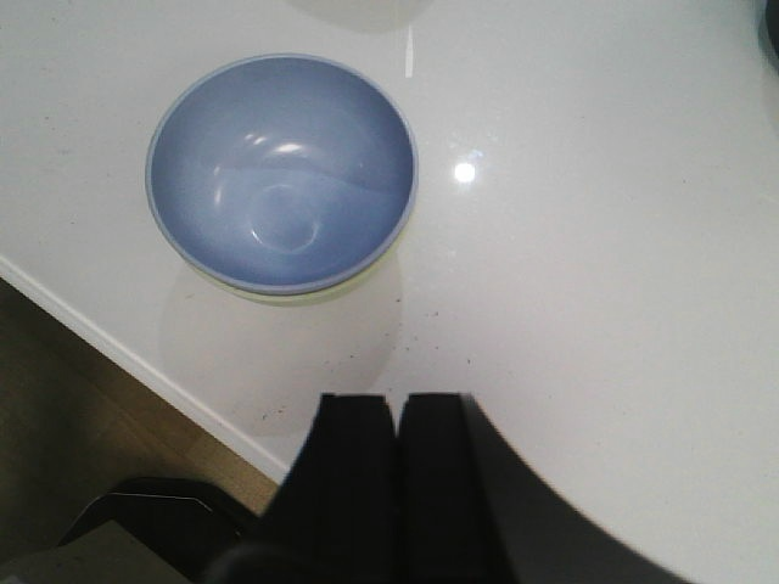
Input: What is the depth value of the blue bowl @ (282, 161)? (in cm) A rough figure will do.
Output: about 36 centimetres
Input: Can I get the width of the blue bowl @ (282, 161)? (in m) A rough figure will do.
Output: about 0.13 metres
